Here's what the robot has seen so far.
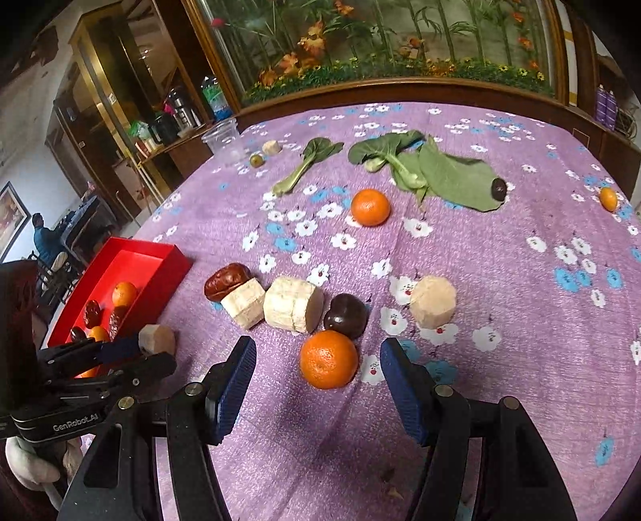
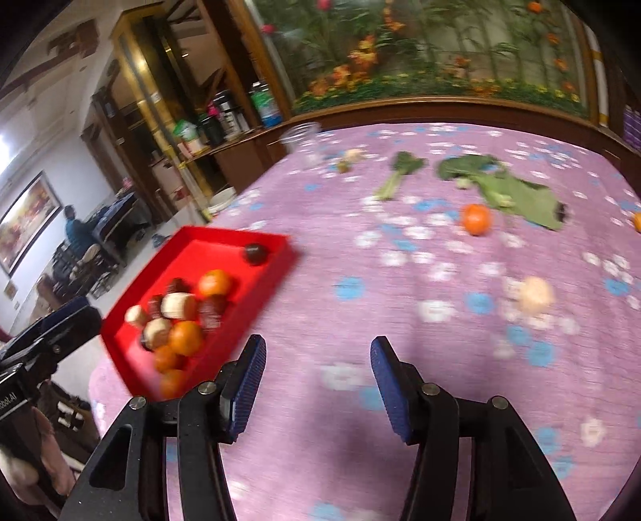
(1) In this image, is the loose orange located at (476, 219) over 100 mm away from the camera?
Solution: Yes
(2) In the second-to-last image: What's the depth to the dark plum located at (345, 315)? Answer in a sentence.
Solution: The depth is 144 mm.
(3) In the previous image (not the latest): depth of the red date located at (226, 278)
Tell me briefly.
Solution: About 186 mm.
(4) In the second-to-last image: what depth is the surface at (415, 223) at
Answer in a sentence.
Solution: The camera is 197 mm from the surface at (415, 223).
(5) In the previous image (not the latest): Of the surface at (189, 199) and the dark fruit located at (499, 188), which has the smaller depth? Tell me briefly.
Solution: Closer: the dark fruit located at (499, 188)
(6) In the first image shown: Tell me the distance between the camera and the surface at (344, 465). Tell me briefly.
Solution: Somewhere near 104 mm.
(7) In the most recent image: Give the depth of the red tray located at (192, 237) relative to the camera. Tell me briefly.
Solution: Somewhere near 381 mm.
